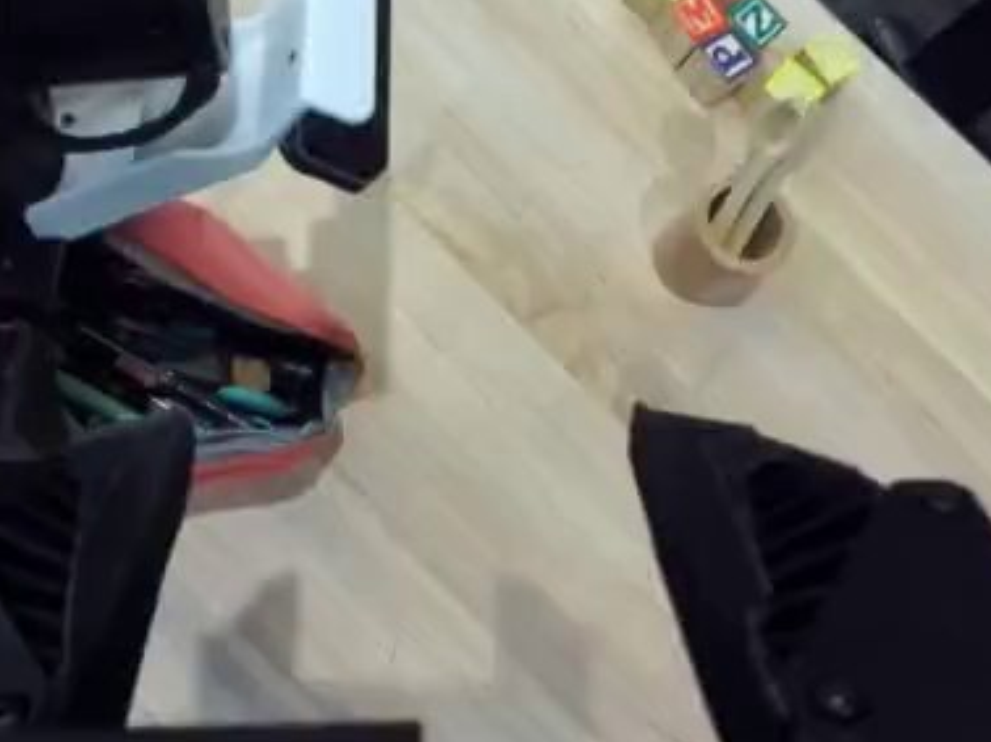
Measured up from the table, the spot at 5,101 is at 23 centimetres.
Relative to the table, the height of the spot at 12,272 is 18 centimetres.
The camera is 51 centimetres above the table.
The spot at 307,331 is 7 centimetres above the table.
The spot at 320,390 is 4 centimetres above the table.
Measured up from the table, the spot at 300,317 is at 7 centimetres.
